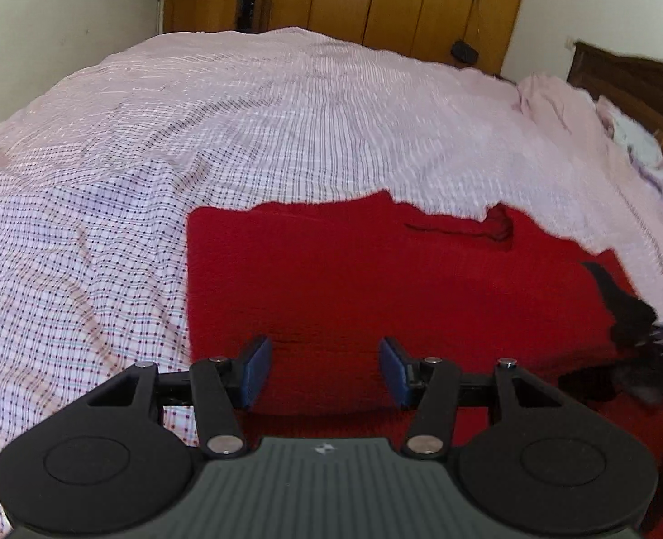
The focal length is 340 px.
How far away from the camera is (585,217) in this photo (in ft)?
1.37

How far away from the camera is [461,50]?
7.243 ft

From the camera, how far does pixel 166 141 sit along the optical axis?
13.76 inches

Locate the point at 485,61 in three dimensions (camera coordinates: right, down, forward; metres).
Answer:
(1.310, -1.756, 2.279)

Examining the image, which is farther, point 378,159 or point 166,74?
point 166,74

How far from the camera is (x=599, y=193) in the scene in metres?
0.50

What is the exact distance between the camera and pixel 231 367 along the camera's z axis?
10.5 cm

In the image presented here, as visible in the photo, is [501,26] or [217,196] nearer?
[217,196]

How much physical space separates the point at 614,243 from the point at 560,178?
6.45 inches

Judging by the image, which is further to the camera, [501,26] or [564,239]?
[501,26]

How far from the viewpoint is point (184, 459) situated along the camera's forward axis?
0.05 metres

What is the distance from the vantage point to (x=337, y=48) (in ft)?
3.39

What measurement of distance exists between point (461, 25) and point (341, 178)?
276.9 cm

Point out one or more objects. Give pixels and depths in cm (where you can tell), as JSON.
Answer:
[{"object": "red sweater", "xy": [371, 289]}, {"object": "bare bedspread", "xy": [145, 171], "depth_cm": 27.0}]

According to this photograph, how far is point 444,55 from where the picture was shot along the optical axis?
7.485ft

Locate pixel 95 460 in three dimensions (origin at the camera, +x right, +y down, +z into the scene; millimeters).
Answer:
(-46, 37, 46)

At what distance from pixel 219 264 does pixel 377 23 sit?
2740 mm

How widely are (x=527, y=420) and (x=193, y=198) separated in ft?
0.93
